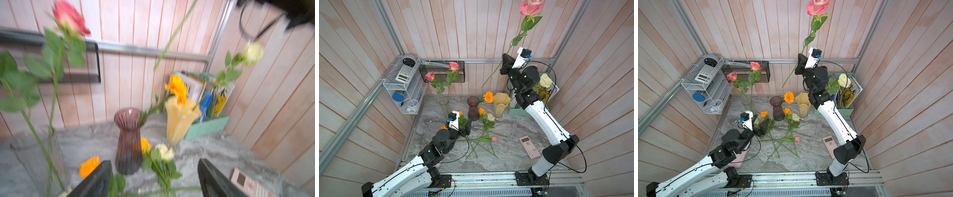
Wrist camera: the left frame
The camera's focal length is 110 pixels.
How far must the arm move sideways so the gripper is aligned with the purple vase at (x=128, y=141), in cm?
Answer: left 8.0
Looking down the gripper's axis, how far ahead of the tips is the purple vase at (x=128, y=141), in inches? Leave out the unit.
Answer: 7.3
